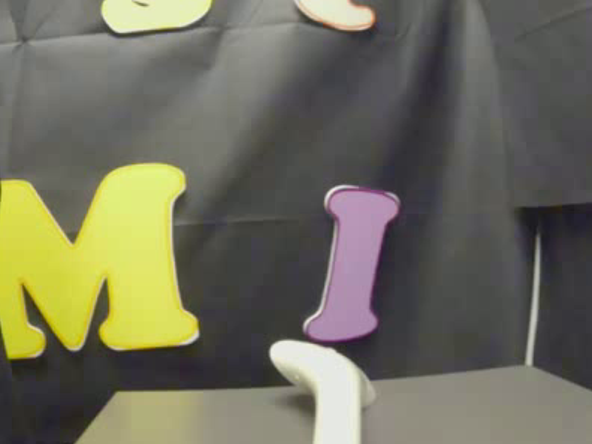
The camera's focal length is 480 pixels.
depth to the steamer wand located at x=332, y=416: 31.1 centimeters.
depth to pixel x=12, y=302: 62.2 centimeters.
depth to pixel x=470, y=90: 86.7 centimeters.
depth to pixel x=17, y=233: 62.9 centimeters.
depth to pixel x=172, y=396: 49.3 centimeters.
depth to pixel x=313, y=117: 81.9 centimeters.
